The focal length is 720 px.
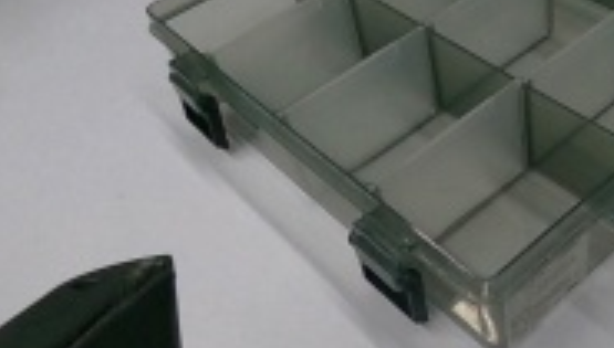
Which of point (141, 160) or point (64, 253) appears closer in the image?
point (64, 253)

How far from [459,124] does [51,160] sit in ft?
0.618

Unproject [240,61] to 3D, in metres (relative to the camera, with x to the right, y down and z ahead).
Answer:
(-0.022, -0.041, 0.281)

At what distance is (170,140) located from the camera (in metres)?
0.319

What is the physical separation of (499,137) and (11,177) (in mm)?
208

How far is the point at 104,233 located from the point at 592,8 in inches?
8.09

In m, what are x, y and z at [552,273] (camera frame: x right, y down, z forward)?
(0.069, 0.028, 0.194)

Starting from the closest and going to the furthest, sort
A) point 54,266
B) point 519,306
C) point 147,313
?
1. point 147,313
2. point 519,306
3. point 54,266

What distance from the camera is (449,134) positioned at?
0.216m

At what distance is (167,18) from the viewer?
30.6 centimetres

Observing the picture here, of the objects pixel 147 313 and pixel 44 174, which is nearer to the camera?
pixel 147 313

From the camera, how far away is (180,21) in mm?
311

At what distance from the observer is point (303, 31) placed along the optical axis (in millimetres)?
291

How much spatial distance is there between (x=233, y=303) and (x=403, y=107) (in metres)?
0.093

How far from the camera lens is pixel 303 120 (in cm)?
24.7

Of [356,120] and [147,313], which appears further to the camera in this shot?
[356,120]

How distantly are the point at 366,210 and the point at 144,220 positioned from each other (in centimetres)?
10.8

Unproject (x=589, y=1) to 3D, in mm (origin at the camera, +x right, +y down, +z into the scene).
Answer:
(109, -68, 270)

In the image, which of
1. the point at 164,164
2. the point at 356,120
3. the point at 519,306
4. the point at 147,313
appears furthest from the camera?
the point at 164,164

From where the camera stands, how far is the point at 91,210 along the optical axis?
0.301 meters

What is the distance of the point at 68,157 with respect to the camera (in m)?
0.329

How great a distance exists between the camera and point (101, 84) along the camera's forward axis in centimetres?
36.1

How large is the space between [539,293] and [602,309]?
2.6 centimetres
